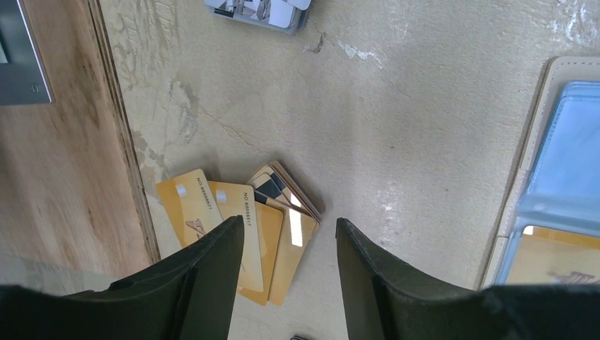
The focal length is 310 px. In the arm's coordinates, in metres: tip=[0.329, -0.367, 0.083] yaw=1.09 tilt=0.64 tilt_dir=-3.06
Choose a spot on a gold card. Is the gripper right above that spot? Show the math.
Gold card: at (557, 256)
Where the gripper would land: (328, 179)
Error right in the picture ≈ 0.139 m
Error up in the picture ≈ -0.029 m
Picture right, in the arm's axes = (cos(yaw), sin(yaw)) = (cos(1.09), sin(1.09)) = (0.462, 0.887)
Picture up, in the arm's axes = (-sin(yaw), cos(yaw)) = (-0.887, 0.462)
Move = error right · picture right + error up · picture up = 0.139 · (0.462, 0.887) + (-0.029) · (-0.887, 0.462) = (0.090, 0.110) m
Target = tip + move = (0.329, -0.367) + (0.090, 0.110) = (0.419, -0.257) m
Distance to move = √(0.090² + 0.110²) = 0.142 m
Lined up (within 0.02 m)? 0.142 ≥ 0.02, so no
